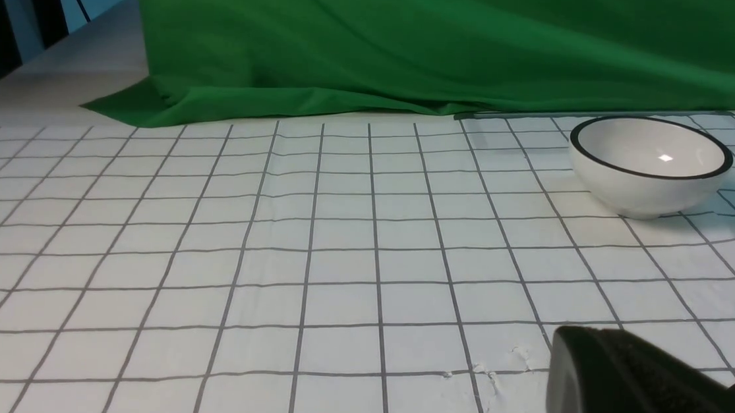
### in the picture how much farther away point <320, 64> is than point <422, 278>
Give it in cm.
24.7 cm

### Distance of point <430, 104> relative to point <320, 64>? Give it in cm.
12.7 cm

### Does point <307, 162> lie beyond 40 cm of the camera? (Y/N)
Y

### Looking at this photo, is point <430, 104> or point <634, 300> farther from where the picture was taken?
point <430, 104>

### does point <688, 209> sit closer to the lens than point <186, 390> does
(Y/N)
N

